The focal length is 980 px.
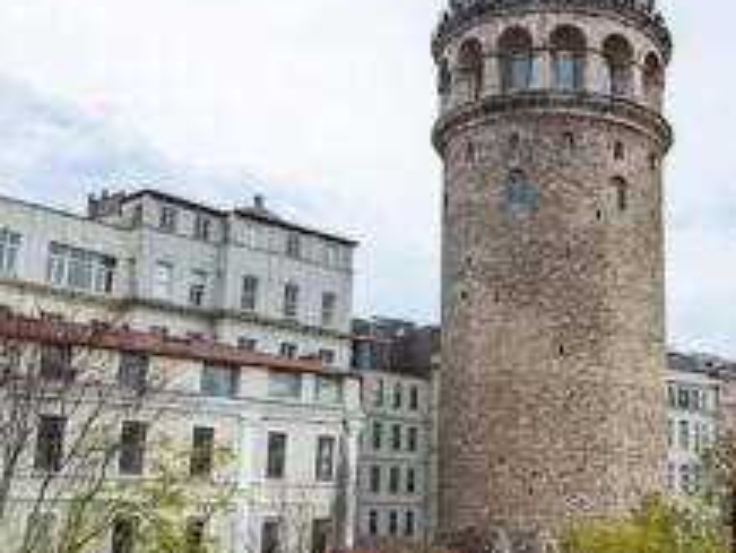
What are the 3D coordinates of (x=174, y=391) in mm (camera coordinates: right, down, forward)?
(-4509, 2838, 24990)

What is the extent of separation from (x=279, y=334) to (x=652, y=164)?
1500 centimetres

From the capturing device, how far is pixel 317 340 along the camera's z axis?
126 ft

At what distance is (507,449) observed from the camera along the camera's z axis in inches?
1230

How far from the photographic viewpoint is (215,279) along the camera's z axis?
119 feet

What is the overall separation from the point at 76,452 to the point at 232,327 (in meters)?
13.8

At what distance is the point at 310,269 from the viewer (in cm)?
3884

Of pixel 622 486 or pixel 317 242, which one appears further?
pixel 317 242

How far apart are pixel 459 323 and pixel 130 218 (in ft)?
39.3

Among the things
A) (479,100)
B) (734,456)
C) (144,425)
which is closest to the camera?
(144,425)

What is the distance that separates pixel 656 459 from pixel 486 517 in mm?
6087

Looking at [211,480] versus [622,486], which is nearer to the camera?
[211,480]

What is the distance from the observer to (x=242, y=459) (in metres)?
25.8

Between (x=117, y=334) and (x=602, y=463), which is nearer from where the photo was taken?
(x=117, y=334)

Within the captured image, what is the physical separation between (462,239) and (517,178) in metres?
2.82

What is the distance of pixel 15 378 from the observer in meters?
21.3

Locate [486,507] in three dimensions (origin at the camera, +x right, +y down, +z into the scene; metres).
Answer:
(3.94, 7.46, 31.20)

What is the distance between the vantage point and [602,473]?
101 feet

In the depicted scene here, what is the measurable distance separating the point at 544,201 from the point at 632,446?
862 centimetres

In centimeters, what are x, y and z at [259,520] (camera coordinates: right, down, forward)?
(-260, 627, 2573)

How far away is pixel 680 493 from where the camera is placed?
160ft

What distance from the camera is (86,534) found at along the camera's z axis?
22225 millimetres

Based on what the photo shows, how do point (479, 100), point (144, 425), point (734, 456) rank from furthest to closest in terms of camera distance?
point (479, 100) → point (734, 456) → point (144, 425)
